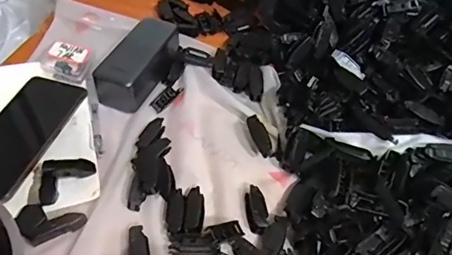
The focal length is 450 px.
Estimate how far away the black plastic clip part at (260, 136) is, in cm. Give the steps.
Edges: (248, 117), (270, 155)
True size ≈ 5.1 cm
Size in pixels = √((270 − 248)² + (155 − 117)²) = 44 px
Depth = focal length × true size / size in pixels = 450 × 5.1 / 44 = 52.2 cm
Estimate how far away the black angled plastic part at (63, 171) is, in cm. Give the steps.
Edges: (41, 170), (96, 170)
True size ≈ 5.7 cm
Size in pixels = 96 − 41 = 55 px
Depth = focal length × true size / size in pixels = 450 × 5.7 / 55 = 46.6 cm
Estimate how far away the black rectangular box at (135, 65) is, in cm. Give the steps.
Edges: (174, 24), (103, 104)
True size ≈ 13.6 cm
Size in pixels = √((174 − 103)² + (104 − 24)²) = 107 px
Depth = focal length × true size / size in pixels = 450 × 13.6 / 107 = 57.2 cm
